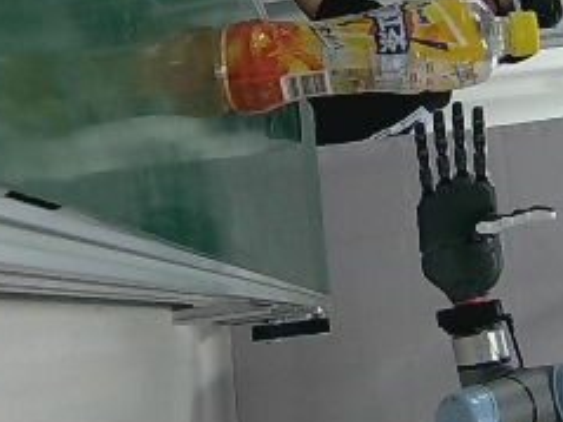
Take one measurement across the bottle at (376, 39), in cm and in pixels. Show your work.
Actual span ≈ 5.8 cm
Opposite edges: (372, 10), (383, 89)
Apparent span = √((383 - 372)² + (89 - 10)²) = 80 px
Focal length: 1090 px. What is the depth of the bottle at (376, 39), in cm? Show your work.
Distance from the camera = focal length · actual span / apparent span = 1090 · 5.8 / 80 = 79.0 cm
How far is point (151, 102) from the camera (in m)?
0.498
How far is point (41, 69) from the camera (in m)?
0.337
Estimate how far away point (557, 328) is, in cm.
179.8
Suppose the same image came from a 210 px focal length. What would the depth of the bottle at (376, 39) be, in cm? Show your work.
Distance from the camera = focal length · actual span / apparent span = 210 · 5.8 / 80 = 15.2 cm
